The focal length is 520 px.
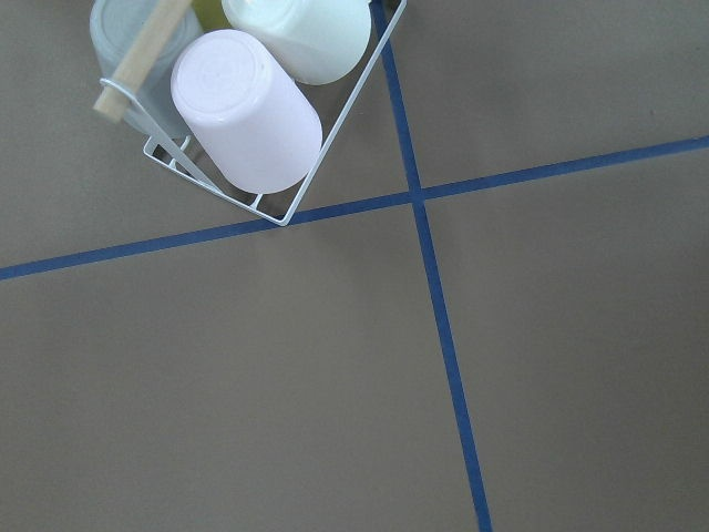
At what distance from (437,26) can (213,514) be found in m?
0.440

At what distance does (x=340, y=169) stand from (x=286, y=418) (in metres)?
0.207

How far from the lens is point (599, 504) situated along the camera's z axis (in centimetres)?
38.5

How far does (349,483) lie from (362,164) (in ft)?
0.835

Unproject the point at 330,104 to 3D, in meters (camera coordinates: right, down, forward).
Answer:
(-0.021, -0.140, 0.438)

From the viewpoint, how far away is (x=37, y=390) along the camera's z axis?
0.414 meters

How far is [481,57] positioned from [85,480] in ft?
1.549

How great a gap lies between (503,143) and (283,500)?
335 mm

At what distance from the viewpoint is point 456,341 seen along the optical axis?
40.7cm

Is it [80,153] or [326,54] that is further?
[80,153]

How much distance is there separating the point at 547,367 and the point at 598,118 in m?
0.210

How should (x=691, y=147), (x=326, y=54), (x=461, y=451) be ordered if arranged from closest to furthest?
(x=326, y=54) → (x=461, y=451) → (x=691, y=147)

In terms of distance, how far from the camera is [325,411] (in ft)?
1.322

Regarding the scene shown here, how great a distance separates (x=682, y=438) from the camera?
39.0cm

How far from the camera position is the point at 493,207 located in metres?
0.421

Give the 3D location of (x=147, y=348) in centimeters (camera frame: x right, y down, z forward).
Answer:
(-16.7, 6.4, 41.5)

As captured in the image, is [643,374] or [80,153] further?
[80,153]

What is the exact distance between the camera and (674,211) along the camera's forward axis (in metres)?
0.415

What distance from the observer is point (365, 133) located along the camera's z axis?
0.434 metres

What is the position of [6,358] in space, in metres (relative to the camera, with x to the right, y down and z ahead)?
(-0.285, 0.073, 0.419)

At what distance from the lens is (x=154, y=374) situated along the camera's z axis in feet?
1.352

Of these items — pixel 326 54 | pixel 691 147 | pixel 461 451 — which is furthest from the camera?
pixel 691 147
